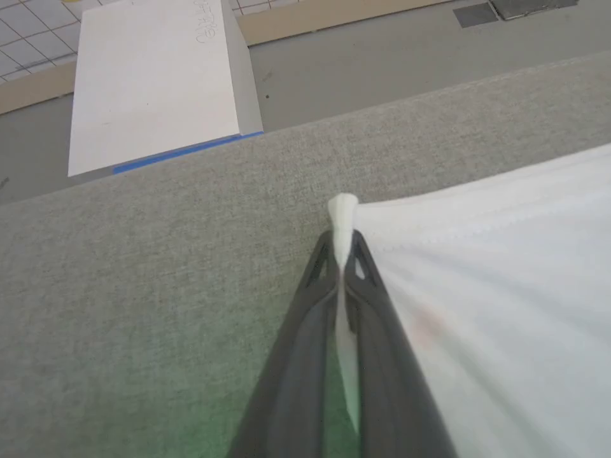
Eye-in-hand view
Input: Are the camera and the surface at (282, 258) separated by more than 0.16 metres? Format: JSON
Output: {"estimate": false}
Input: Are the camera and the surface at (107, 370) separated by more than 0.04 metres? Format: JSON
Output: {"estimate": true}
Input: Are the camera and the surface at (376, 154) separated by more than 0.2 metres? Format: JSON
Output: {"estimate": false}
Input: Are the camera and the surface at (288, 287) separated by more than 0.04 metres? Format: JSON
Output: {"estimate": true}
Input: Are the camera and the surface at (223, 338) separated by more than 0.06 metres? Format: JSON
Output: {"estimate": true}
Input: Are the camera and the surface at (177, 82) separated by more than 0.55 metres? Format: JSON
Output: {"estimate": false}
